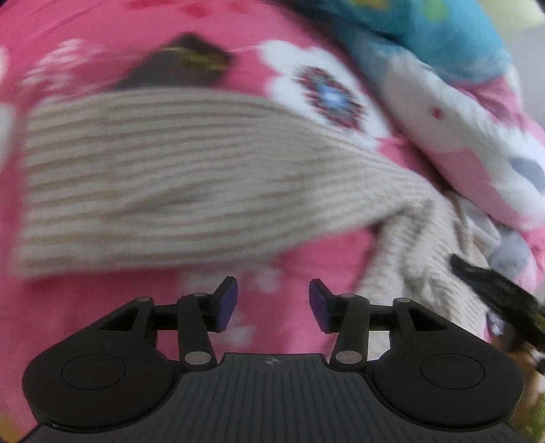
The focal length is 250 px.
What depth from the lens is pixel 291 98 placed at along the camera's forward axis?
0.910 feet

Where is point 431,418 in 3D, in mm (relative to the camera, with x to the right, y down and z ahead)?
(35, 42, 36)

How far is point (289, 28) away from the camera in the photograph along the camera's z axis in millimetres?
324

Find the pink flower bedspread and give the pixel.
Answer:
(85, 27)

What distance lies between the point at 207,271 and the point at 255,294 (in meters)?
0.044

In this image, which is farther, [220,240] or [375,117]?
[375,117]

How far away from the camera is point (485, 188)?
1.148ft

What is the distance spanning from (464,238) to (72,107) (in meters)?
0.617

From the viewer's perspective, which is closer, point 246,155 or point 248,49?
point 246,155

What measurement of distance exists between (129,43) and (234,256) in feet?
0.802

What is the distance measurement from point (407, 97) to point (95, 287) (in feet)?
1.567

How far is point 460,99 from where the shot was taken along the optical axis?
28.3 cm

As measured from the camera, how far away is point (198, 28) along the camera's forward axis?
227mm

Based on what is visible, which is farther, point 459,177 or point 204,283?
point 459,177

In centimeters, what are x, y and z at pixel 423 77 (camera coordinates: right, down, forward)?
(24.2, -24.5, 30.3)

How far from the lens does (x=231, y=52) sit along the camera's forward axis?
9.60 inches

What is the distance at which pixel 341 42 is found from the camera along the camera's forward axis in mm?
391

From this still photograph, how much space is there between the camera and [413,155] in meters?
0.431
